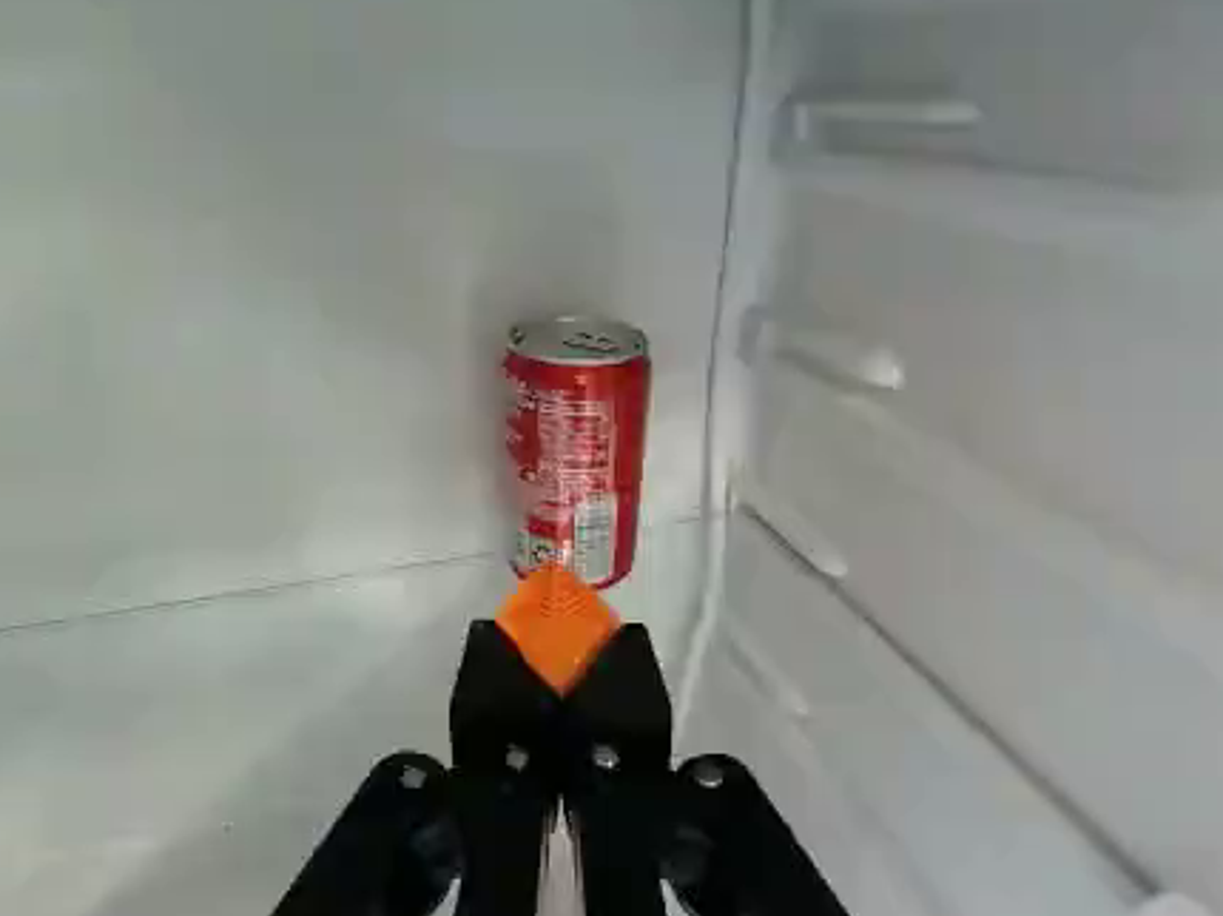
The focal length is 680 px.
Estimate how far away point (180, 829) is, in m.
0.338
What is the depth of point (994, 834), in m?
0.224
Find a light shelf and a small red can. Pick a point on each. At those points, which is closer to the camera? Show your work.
Light shelf: pixel (271, 669), depth ≈ 32.1 cm
Small red can: pixel (575, 442), depth ≈ 25.0 cm
Depths: 25.0 < 32.1
Answer: small red can
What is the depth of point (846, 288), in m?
0.263
